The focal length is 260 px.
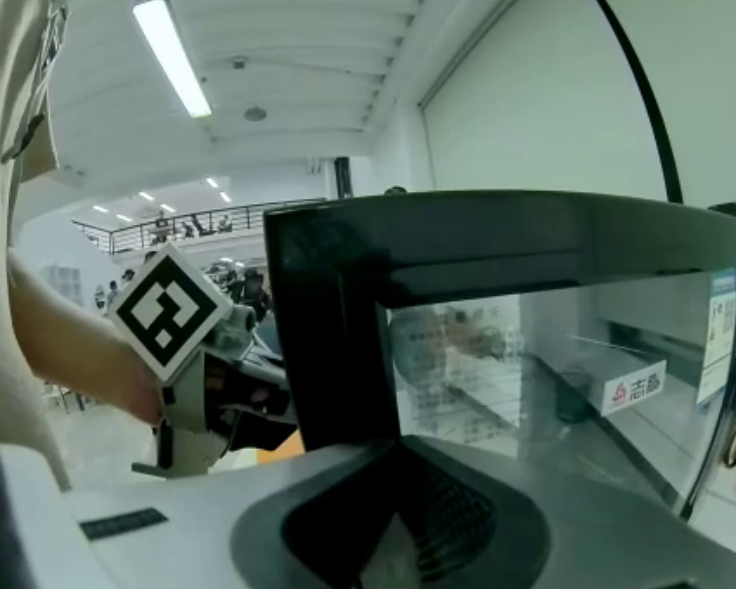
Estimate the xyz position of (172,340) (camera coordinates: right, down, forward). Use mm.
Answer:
(-124, 27, 145)

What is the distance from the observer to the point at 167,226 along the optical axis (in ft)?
22.373

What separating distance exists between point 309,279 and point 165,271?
12.2 centimetres

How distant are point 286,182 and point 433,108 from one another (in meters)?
6.271

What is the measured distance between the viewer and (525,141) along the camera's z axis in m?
1.135

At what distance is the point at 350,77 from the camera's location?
207.4 centimetres

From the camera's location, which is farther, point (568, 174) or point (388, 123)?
point (388, 123)

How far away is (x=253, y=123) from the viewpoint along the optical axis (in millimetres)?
2552

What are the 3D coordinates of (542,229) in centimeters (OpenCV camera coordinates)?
(7.4, -2.9, 9.5)

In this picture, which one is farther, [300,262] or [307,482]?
[300,262]

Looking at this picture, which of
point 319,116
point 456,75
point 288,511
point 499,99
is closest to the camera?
point 288,511

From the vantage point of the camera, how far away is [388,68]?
1981 millimetres

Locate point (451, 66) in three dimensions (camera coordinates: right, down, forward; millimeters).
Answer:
(581, -1752, 1576)

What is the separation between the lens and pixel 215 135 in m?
2.587

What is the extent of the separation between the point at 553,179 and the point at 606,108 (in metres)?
0.412

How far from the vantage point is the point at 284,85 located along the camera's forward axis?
204.7cm

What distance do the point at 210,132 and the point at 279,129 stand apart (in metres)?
0.787

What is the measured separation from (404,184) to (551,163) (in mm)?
1428

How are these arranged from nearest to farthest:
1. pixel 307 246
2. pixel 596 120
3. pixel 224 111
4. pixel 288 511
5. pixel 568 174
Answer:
pixel 288 511, pixel 307 246, pixel 596 120, pixel 568 174, pixel 224 111

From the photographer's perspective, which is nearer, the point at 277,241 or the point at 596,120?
the point at 277,241

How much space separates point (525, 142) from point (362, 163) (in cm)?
282.9

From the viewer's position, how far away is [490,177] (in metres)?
1.458

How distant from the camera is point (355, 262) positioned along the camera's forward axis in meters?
0.100
